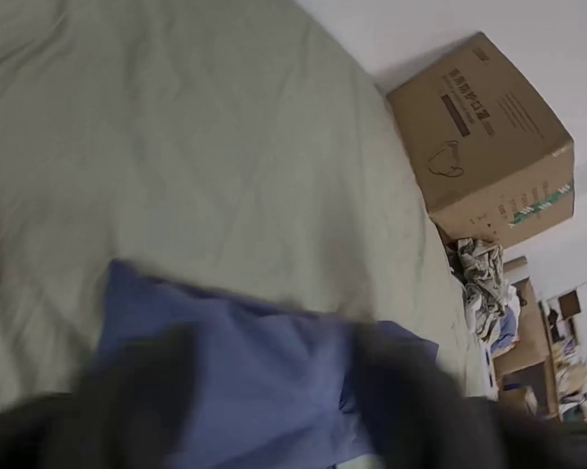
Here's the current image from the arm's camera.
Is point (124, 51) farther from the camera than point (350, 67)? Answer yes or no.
No
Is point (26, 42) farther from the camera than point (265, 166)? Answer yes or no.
No
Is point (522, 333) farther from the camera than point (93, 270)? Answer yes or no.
Yes
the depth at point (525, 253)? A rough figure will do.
About 233 cm
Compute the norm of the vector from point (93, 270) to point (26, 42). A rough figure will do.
About 21 cm
